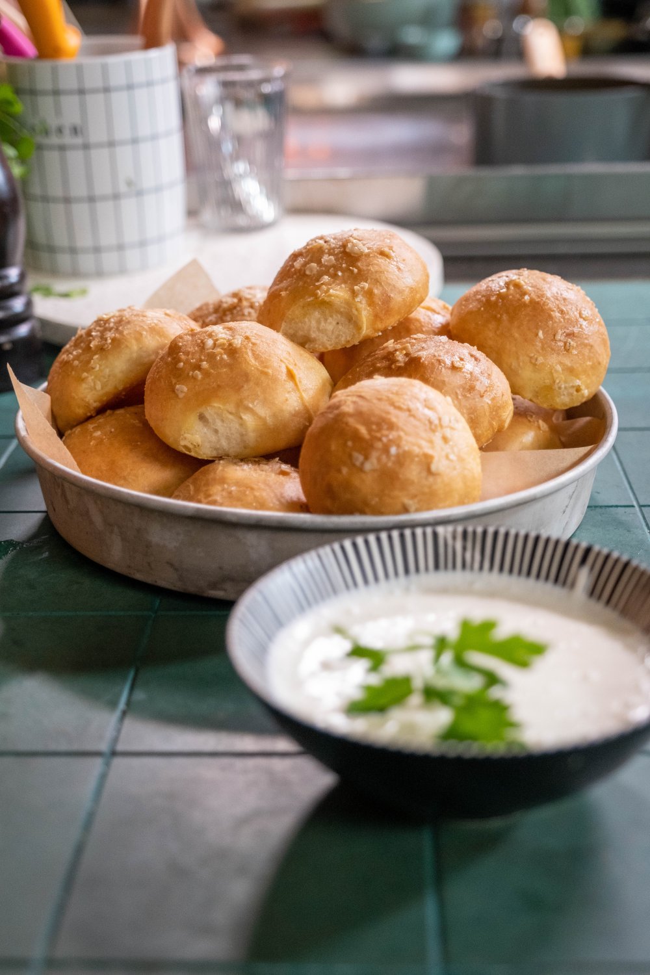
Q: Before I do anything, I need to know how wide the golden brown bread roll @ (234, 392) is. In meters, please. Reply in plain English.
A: Probably around 0.070 metres.
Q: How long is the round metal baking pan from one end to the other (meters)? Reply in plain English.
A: Around 0.194 metres long.
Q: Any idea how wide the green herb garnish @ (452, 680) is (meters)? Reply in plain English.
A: 0.048 metres, roughly.
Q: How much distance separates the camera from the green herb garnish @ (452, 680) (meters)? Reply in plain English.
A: 0.458 metres, roughly.
